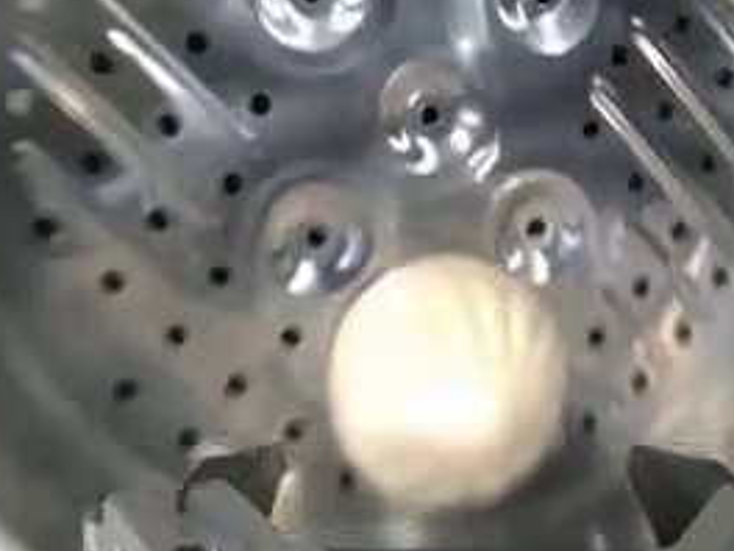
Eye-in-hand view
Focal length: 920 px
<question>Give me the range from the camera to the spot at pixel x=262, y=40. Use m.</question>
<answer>It's about 0.271m away.</answer>
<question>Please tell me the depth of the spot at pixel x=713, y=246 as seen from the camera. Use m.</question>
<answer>Close to 0.310m.</answer>
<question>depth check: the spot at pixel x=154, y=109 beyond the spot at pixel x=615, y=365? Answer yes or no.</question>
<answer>no</answer>
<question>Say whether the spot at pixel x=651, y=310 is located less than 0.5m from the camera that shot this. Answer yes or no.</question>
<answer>yes</answer>
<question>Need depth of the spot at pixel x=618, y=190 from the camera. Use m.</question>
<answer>It's 0.300m away.</answer>
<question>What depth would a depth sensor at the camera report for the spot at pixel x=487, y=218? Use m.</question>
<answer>The camera is 0.295m from the spot at pixel x=487, y=218.</answer>
